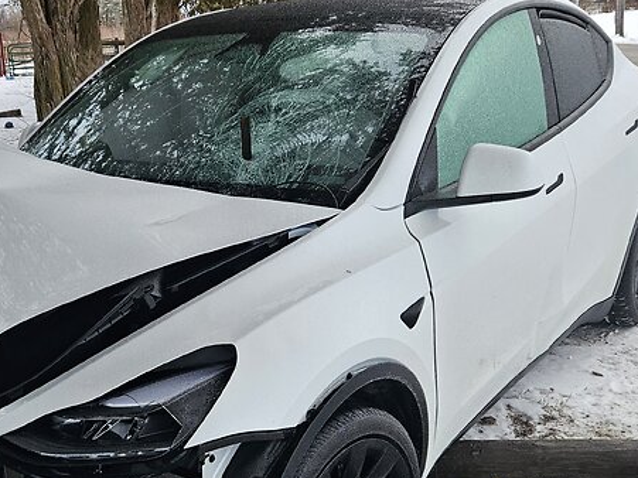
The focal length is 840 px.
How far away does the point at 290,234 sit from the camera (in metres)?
2.19

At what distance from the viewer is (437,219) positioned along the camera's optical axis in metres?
2.53

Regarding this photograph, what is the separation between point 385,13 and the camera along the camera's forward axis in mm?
3234

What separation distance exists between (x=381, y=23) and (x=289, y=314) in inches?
61.6

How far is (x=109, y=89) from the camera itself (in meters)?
3.40

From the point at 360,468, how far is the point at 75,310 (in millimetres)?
814

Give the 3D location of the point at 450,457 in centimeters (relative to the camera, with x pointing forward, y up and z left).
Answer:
(304, -77, -45)

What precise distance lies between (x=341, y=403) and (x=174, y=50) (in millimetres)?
1934

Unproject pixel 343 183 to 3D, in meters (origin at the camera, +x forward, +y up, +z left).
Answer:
(2.45, 0.15, -0.06)

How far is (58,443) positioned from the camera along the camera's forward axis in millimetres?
1684

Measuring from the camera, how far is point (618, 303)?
4418 mm

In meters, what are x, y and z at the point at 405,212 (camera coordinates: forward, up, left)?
(2.44, 0.07, -0.23)

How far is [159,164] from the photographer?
9.14 feet

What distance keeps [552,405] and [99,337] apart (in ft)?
7.99

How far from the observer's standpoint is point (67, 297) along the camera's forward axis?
194 centimetres

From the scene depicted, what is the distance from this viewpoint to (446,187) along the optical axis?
2588mm

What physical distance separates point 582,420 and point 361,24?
182cm

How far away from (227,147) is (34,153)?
3.04 feet
